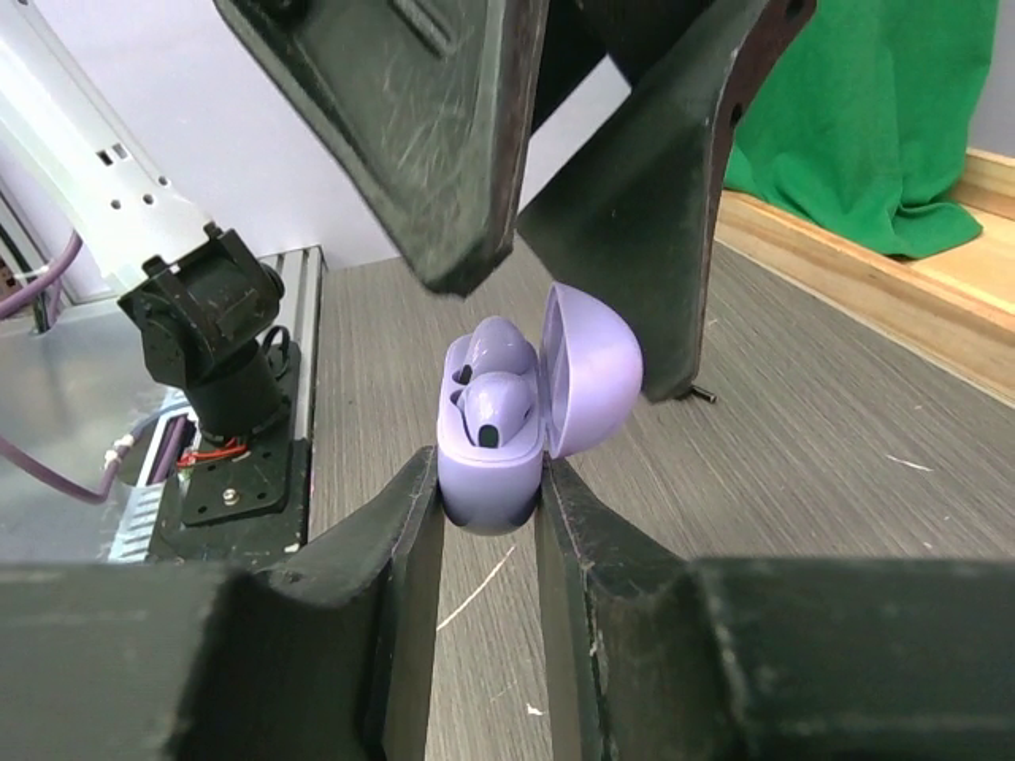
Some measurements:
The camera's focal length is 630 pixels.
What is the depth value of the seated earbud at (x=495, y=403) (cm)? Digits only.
11.4
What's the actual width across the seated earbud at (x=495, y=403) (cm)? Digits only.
1.5
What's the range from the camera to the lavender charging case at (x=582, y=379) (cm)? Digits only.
10.7
